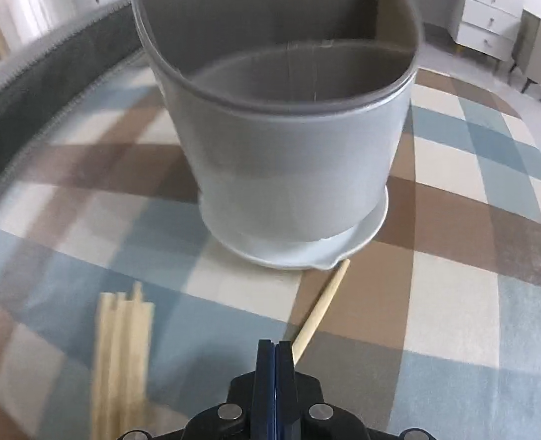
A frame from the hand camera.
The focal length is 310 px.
Out of the loose chopstick at (319, 310) and the utensil holder at (287, 163), closest to the camera is the utensil holder.
Out of the spot at pixel (476, 237) and the spot at pixel (113, 107), closest to the camera is the spot at pixel (476, 237).
Out of the spot at pixel (335, 198) and the spot at pixel (231, 410), closest to the camera is the spot at pixel (231, 410).
Out of the spot at pixel (425, 403) and the spot at pixel (522, 221), closest to the camera is the spot at pixel (425, 403).
A straight line from the loose chopstick at (319, 310) to the spot at pixel (335, 198) would be 6.3 centimetres long.
As the crow flies, the utensil holder at (287, 163) to the spot at pixel (425, 403) is 13.0 centimetres.
In camera coordinates, the spot at pixel (285, 146) has a depth of 10.0 centimetres.
